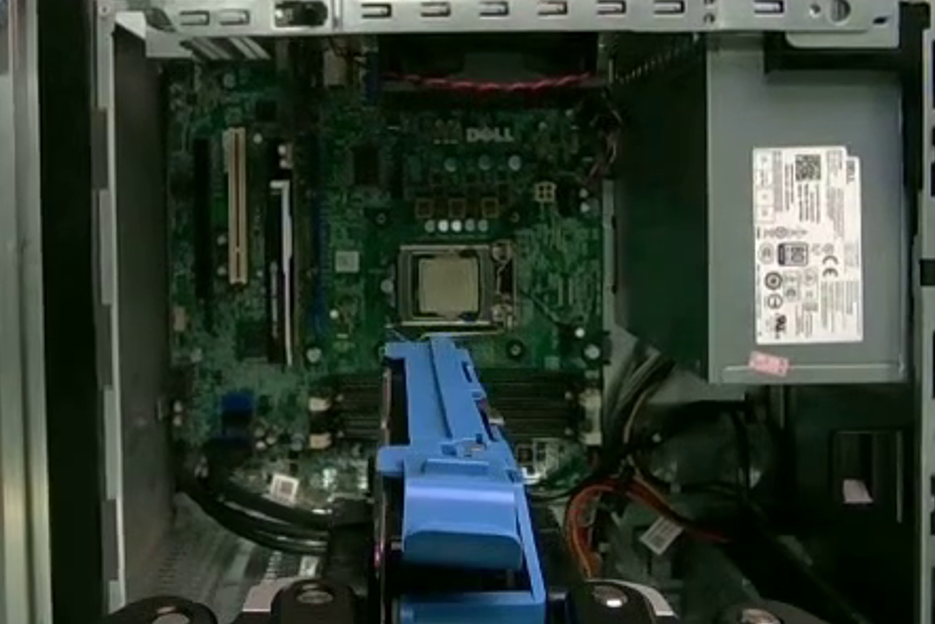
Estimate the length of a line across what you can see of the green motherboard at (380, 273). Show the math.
Actual span: about 24.5 cm
Endpoints: (172, 276), (607, 271)
Apparent span = sqrt((607 - 172)^2 + (276 - 271)^2) = 435 px
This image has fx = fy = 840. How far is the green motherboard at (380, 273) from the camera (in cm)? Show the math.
Distance from the camera = focal length * actual span / apparent span = 840 * 24.5 / 435 = 47.3 cm
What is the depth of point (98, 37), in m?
0.319
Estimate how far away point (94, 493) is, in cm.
31.6
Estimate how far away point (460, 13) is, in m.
0.312
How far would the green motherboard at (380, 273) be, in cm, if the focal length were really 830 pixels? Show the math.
Distance from the camera = focal length * actual span / apparent span = 830 * 24.5 / 435 = 46.7 cm
